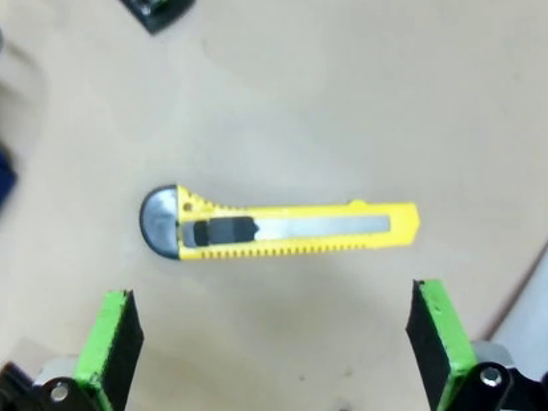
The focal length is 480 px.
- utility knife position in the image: (278, 226)
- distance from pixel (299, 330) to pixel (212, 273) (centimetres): 5.7
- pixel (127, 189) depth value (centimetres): 24.2
